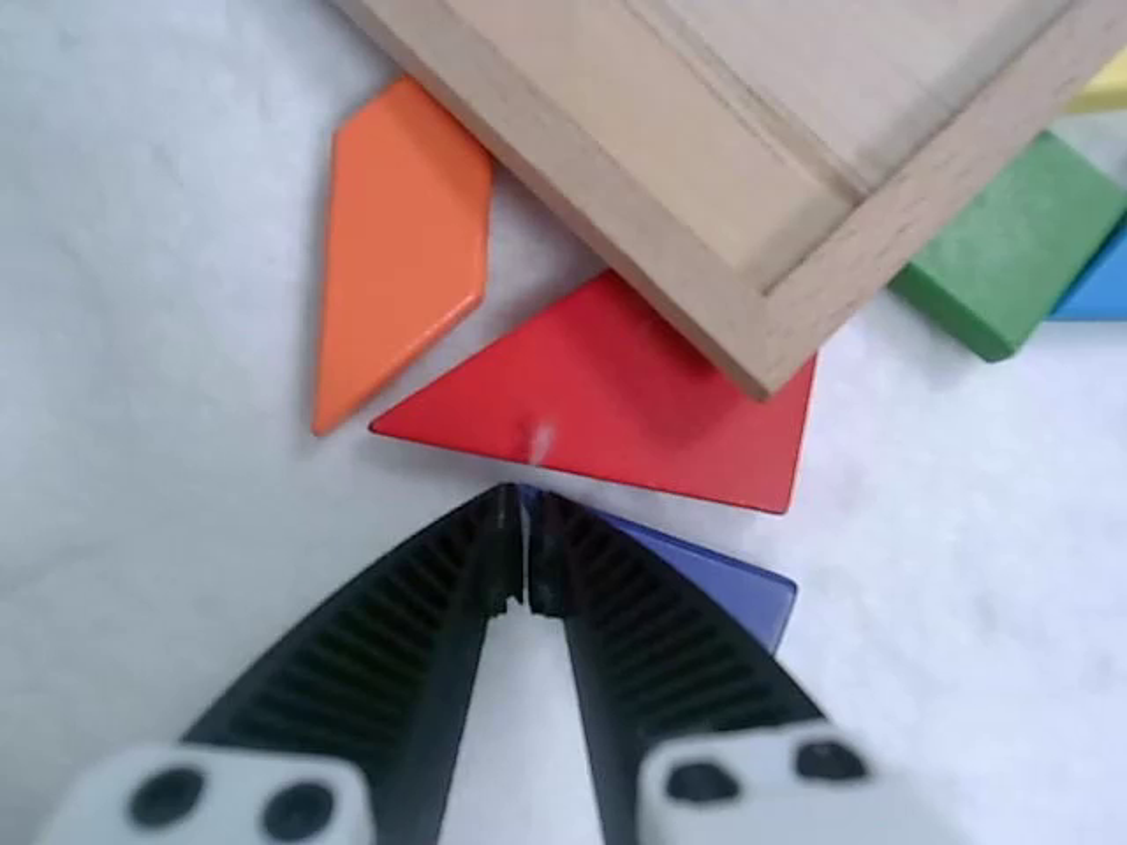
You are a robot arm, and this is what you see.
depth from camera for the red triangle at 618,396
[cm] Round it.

14cm.

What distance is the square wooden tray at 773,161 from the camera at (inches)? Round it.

5in.

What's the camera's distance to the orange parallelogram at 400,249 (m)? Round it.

0.13m.

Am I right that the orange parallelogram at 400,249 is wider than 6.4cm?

No.

